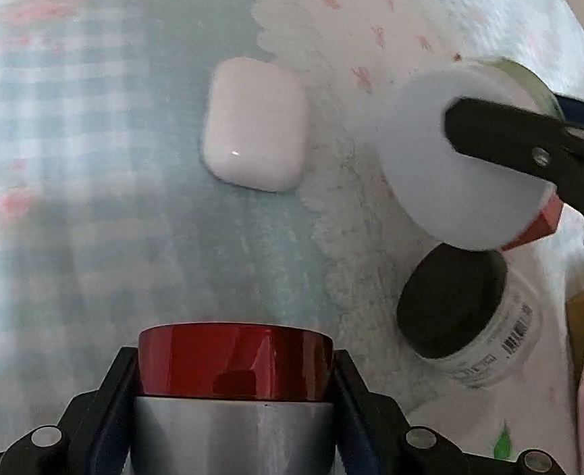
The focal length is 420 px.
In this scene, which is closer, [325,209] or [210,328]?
[210,328]

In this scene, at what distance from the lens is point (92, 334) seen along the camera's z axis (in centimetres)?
11.6

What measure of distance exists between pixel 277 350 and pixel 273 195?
8.4cm

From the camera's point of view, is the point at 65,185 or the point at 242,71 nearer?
the point at 65,185

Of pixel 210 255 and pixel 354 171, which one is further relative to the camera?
pixel 354 171

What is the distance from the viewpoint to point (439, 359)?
0.472 ft

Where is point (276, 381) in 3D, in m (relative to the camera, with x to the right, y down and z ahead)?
(-0.003, 0.030, 0.084)

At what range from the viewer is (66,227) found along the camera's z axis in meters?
0.12

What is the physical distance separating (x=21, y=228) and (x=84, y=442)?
3.18 inches

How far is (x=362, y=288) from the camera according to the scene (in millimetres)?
165

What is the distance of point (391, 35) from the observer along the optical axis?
23.0cm

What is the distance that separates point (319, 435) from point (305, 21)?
0.20 metres

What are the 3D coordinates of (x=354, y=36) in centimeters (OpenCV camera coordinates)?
(3.8, -11.2, 21.4)

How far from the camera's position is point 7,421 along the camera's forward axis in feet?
0.31

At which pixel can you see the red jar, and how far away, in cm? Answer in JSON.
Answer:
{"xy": [231, 373], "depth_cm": 8.1}

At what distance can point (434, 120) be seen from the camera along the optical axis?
128 mm

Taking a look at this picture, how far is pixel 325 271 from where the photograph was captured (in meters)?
0.16

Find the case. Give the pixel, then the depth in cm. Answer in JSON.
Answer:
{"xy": [254, 133], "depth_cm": 15.2}
